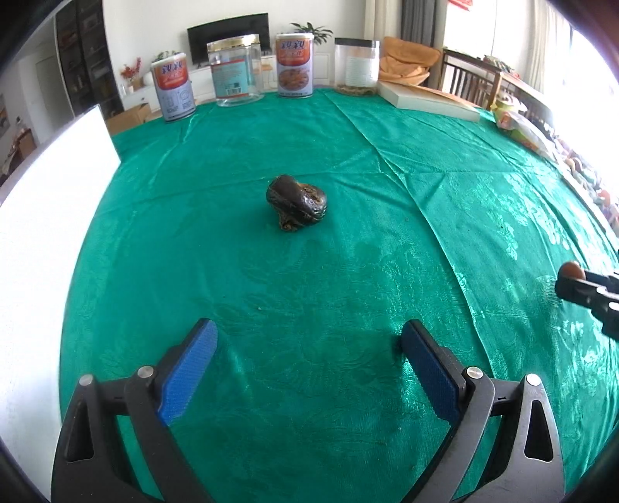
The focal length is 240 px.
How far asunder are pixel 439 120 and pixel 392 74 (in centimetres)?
147.6

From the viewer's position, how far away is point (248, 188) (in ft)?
0.60

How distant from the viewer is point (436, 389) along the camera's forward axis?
71 millimetres

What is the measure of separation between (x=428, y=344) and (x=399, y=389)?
0.095ft

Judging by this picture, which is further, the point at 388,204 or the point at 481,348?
the point at 388,204

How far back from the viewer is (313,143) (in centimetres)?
22.8

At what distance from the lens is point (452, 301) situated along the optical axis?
0.12 meters

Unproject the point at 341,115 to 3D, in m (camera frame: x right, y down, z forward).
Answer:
(0.047, -0.191, 0.283)

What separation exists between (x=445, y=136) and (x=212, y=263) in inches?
13.00

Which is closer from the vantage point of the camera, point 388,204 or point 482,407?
point 482,407

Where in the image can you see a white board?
(43, 217)

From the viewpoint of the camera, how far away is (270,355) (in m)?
0.11

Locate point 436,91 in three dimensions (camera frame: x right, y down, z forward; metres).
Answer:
(0.281, -0.357, 0.369)

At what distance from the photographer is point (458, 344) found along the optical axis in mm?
105

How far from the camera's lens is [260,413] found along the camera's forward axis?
9.0cm

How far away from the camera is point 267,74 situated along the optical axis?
1.095 ft

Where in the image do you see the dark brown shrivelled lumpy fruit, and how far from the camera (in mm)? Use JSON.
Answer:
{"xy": [297, 207], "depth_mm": 136}

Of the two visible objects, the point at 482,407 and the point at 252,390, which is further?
the point at 252,390

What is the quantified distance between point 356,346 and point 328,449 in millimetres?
52
